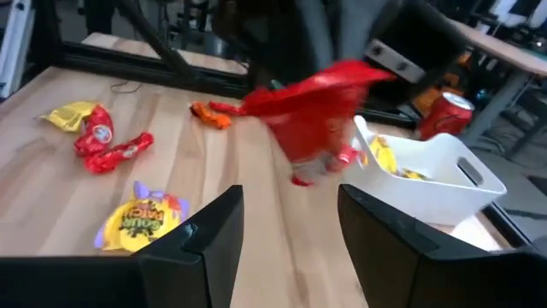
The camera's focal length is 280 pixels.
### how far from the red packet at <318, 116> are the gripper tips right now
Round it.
My estimate: 0.04m.

